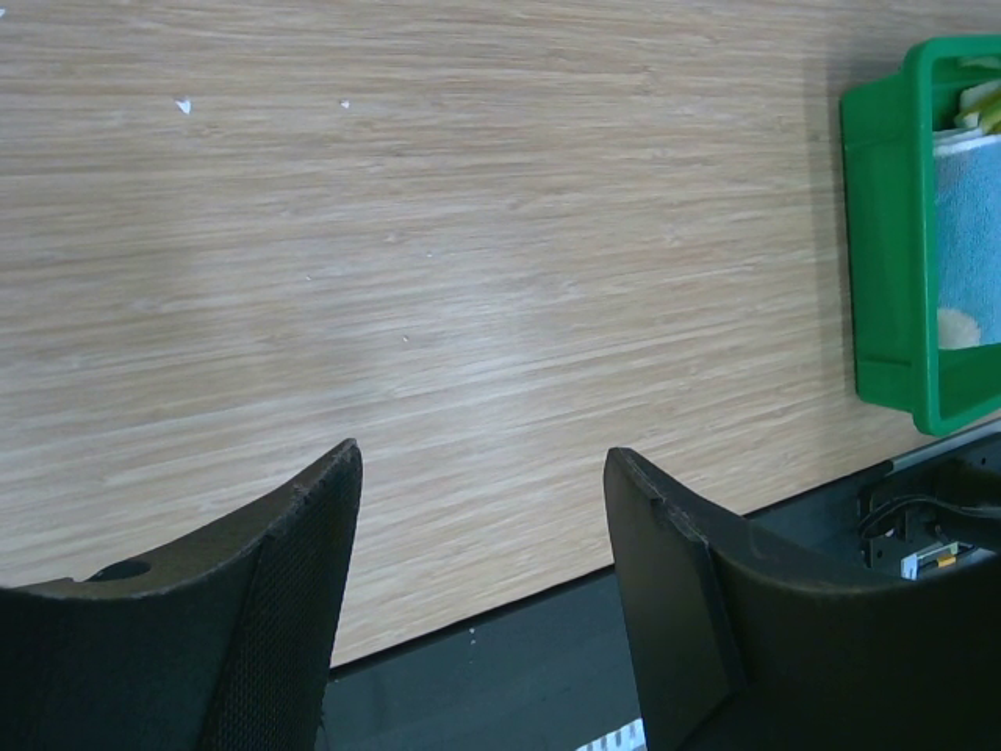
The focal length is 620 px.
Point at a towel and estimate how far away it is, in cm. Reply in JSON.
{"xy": [967, 155], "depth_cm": 38.8}
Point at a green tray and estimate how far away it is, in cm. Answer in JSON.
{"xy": [947, 387], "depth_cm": 43.1}
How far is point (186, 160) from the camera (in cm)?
25.0
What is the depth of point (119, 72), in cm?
23.7
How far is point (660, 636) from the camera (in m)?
0.101
